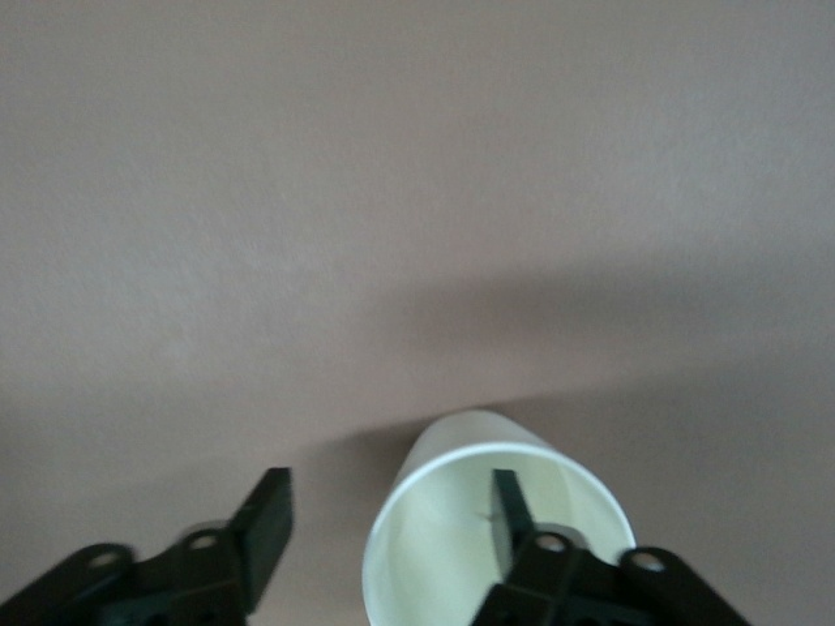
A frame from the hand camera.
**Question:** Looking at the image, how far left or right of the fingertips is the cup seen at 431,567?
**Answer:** 0.014 m right, more or less.

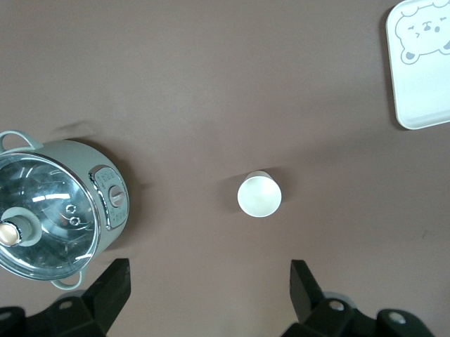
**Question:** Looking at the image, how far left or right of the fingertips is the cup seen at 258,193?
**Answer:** 0.065 m right, more or less.

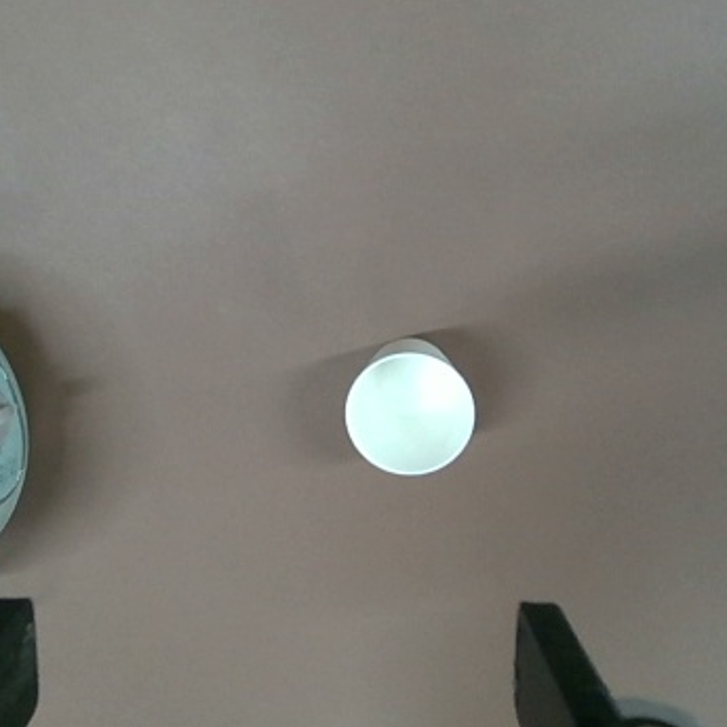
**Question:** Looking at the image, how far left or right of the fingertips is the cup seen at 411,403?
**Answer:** 0.060 m right, more or less.

